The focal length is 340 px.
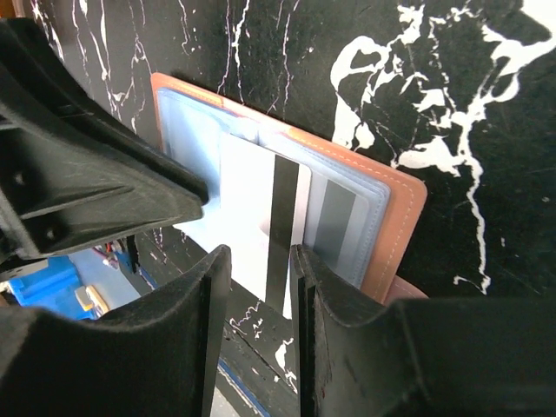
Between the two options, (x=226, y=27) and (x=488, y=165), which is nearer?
(x=488, y=165)

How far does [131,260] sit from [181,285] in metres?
0.305

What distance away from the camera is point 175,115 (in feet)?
0.603

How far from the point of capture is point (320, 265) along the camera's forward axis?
4.68 inches

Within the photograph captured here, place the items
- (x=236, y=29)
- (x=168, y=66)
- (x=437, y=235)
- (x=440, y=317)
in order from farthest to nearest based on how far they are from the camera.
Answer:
(x=168, y=66), (x=236, y=29), (x=437, y=235), (x=440, y=317)

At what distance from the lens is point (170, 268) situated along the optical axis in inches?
12.24

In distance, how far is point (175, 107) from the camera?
18.2 cm

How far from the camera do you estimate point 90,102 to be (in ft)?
0.562

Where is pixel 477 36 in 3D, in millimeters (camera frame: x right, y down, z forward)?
(50, -44, 85)

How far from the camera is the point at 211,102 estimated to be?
0.166 m

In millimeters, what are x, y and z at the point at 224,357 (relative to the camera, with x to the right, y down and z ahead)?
(-48, 130, 304)

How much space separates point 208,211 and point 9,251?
0.095m

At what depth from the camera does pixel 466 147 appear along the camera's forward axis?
9.6cm

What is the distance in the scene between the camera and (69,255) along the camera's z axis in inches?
28.32

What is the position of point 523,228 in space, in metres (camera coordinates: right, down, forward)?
(0.068, 0.005, 0.094)

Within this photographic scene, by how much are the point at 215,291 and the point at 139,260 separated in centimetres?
29.2

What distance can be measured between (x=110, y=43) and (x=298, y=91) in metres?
0.162

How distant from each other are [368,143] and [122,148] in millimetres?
120

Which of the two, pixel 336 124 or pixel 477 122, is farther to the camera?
pixel 336 124

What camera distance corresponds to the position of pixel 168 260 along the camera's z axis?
12.08 inches

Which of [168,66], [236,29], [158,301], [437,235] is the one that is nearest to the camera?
[158,301]

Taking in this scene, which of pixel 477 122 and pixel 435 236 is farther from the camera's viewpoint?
pixel 435 236

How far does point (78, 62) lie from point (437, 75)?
0.287 m
